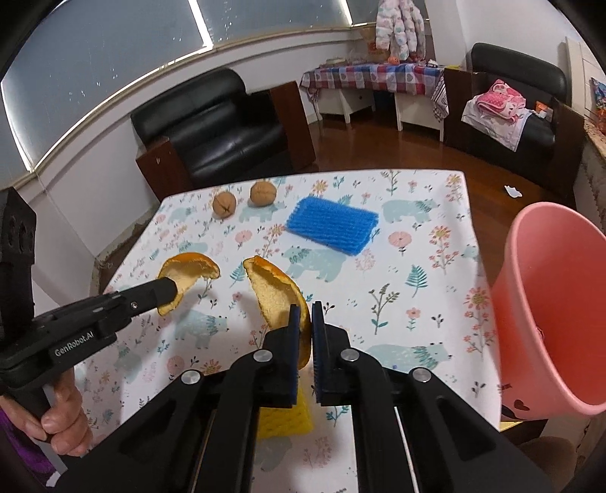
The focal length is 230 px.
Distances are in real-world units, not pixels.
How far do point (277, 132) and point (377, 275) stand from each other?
3.660ft

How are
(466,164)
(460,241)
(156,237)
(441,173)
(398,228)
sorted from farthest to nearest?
(466,164) > (156,237) > (441,173) > (398,228) > (460,241)

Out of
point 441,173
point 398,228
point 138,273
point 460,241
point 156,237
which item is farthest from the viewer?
point 156,237

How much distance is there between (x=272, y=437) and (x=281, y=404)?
0.323 feet

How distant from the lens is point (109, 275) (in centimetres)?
119.4

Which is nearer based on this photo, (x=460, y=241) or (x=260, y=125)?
(x=460, y=241)

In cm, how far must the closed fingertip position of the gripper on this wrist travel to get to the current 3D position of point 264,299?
2.5

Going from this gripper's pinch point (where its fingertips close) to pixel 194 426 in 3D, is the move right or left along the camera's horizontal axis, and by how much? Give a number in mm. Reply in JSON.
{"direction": "left", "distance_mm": 33}

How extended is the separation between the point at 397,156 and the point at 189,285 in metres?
1.416

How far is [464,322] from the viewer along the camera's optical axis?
140mm

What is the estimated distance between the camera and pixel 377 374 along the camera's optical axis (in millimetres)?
67

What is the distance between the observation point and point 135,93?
0.960 m

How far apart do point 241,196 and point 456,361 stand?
33.2cm

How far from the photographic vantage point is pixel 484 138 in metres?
0.932

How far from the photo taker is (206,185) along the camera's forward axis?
0.985 m

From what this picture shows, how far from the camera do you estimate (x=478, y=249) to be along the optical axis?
17.3 centimetres

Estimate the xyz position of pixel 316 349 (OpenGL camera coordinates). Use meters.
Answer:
(0.005, -0.038, -0.084)

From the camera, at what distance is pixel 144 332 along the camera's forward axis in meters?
0.211

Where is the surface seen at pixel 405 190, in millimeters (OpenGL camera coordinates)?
(121, 70, -254)

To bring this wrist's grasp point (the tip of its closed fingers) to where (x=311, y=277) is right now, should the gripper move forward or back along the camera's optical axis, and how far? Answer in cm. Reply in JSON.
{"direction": "forward", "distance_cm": 8.4}

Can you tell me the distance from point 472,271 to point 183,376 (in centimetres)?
21.0

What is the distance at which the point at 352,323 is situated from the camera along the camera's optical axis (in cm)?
17.3

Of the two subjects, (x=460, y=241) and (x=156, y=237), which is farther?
(x=156, y=237)

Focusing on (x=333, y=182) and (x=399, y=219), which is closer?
(x=399, y=219)

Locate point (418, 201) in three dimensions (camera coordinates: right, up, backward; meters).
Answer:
(0.130, 0.055, -0.240)

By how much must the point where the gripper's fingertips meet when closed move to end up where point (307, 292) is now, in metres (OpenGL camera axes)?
(0.002, -0.001, -0.075)

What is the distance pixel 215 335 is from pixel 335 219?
0.531ft
